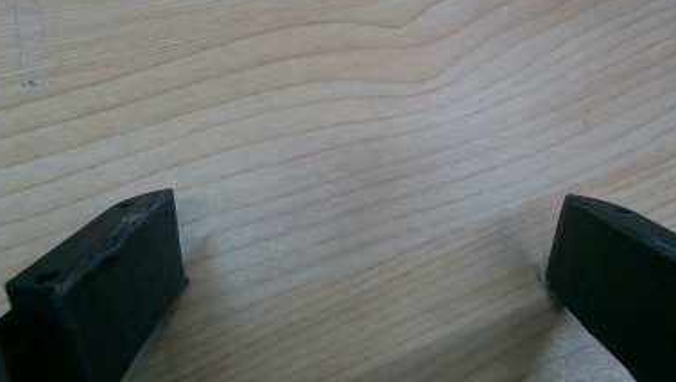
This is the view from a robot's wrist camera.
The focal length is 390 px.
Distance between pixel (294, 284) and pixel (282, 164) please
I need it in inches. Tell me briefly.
Somewhere around 1.4 inches.
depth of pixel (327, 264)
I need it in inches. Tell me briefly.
Looks like 4.0 inches.
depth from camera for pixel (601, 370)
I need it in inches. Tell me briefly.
Looks like 3.6 inches.
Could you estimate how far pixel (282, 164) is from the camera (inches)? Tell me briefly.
About 4.5 inches.
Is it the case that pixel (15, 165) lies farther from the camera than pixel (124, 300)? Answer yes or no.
yes
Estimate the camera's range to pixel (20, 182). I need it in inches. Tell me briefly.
4.3 inches from the camera.
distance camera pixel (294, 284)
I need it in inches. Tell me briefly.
Roughly 3.9 inches from the viewpoint.
